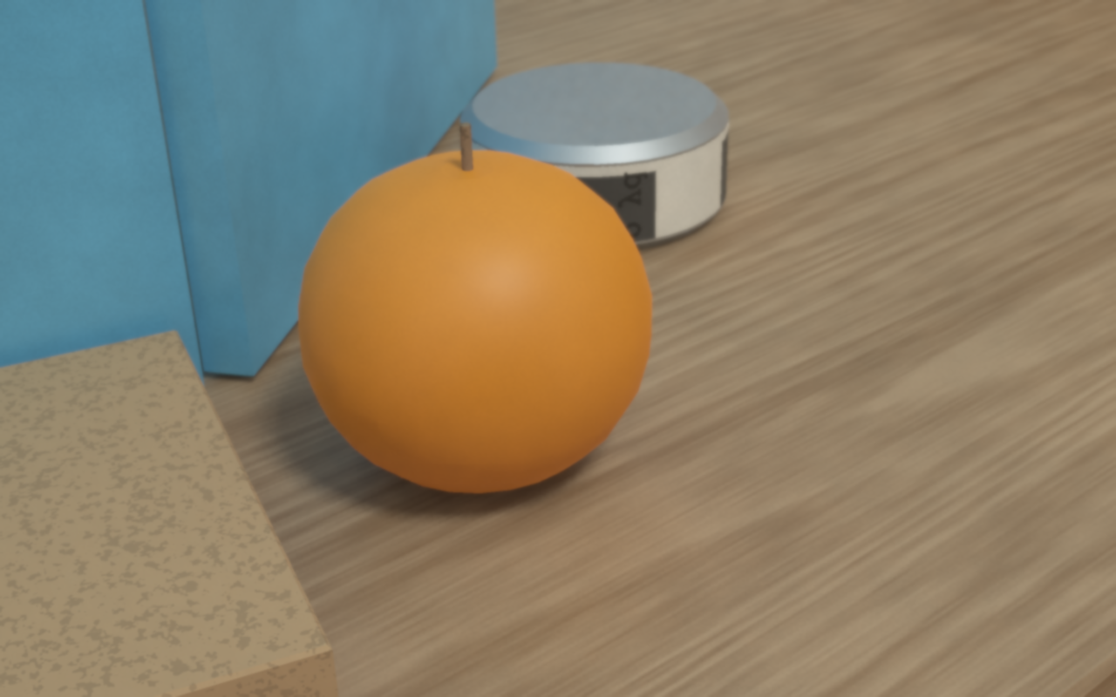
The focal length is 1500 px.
What depth does the camera see the point at x=498, y=236 at?
A: 0.83 meters
B: 0.50 meters
C: 0.31 meters
D: 1.36 meters
=> C
For this photo, is the point at x=660, y=537 or the can @ x=616, y=138 closer to the camera?
A: the can @ x=616, y=138
B: the point at x=660, y=537
=> B
Which is more close to camera, the point at x=98, y=390 or the point at x=474, y=72?
A: the point at x=98, y=390
B: the point at x=474, y=72
=> A
Range to the point at x=696, y=165?
A: 0.45 meters
B: 0.26 meters
=> A
Is the distance from the camera to the point at x=795, y=288 greater than the distance to the point at x=347, y=454?
A: No
B: Yes
=> B
